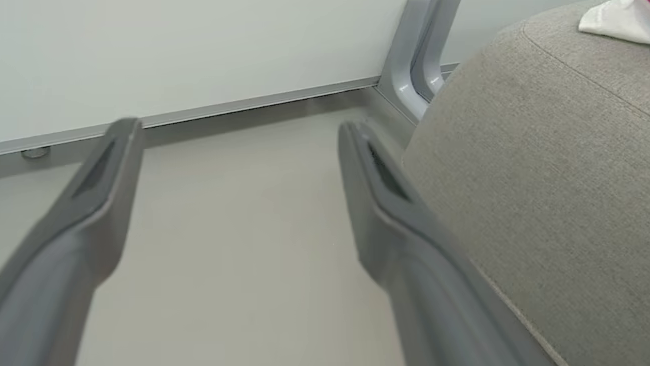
Looking through the camera, pixel column 245, row 51 is about 0.64 m away.
From the lens, pixel column 414, row 331 is about 0.08 m away.
In this photo, of pixel column 636, row 285 and pixel column 127, row 52, the one closer to the camera is pixel column 636, row 285.
As for pixel column 158, row 8 and pixel column 313, row 40, the farther away is pixel column 313, row 40.
The depth of pixel column 506, row 35 is 0.50 m.
